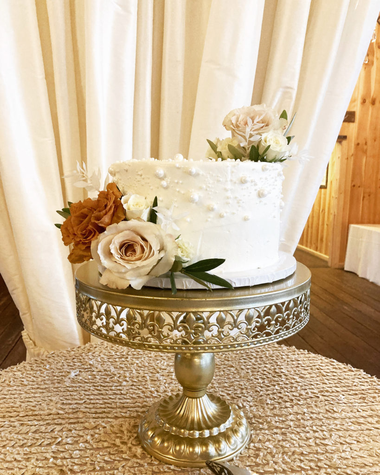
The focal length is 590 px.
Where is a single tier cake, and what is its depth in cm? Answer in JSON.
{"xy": [213, 205], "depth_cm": 77.4}
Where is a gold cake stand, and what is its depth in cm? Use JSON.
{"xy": [193, 350], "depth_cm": 70.3}
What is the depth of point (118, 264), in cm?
69.4
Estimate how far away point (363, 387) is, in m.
0.99
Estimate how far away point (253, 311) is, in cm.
71.8
